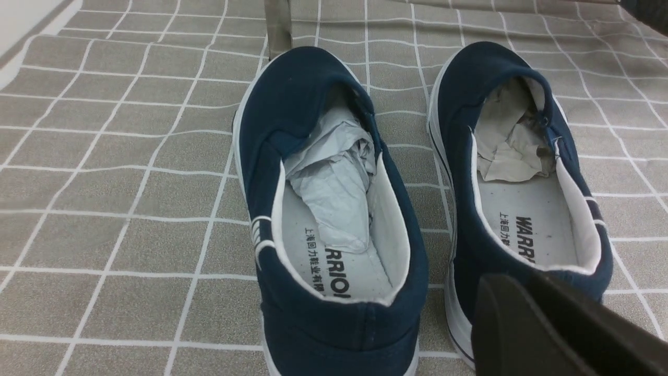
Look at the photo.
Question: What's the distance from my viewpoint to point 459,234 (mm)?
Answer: 224 millimetres

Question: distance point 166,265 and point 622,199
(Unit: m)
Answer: 0.288 metres

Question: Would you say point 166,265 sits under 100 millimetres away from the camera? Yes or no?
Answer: no

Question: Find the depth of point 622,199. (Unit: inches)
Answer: 12.3 inches

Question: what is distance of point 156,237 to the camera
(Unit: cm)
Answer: 27.0 centimetres

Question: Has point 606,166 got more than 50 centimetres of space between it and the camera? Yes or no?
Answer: no

